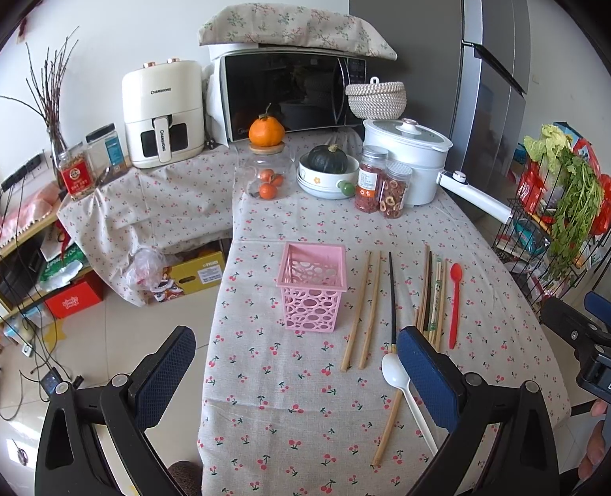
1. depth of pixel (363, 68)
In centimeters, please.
Roughly 60.9 cm.
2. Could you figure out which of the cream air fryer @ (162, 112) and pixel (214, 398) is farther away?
The cream air fryer @ (162, 112).
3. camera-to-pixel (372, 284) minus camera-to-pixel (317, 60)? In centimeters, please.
Roughly -14.4 cm.
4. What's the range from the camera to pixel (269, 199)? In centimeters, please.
Roughly 58.0 cm.
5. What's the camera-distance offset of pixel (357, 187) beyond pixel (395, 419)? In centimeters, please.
Roughly 31.5 cm.
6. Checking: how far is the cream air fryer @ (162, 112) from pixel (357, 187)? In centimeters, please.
Roughly 52.8 cm.
